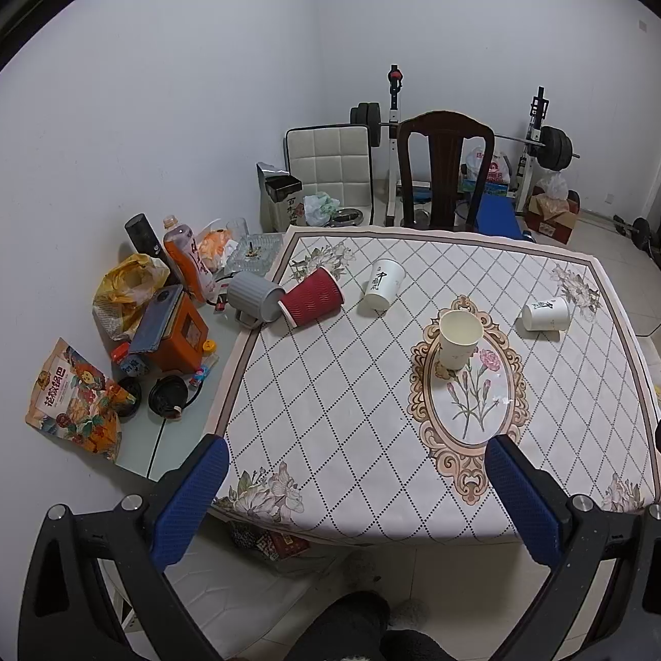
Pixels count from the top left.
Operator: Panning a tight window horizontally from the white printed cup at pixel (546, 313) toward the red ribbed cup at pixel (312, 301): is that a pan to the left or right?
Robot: left
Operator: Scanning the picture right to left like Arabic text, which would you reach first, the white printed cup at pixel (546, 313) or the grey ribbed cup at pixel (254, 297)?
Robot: the white printed cup
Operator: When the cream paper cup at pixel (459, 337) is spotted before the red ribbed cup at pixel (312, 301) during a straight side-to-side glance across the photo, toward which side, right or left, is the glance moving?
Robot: left
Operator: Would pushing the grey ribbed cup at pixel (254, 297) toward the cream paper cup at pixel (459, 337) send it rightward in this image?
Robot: yes
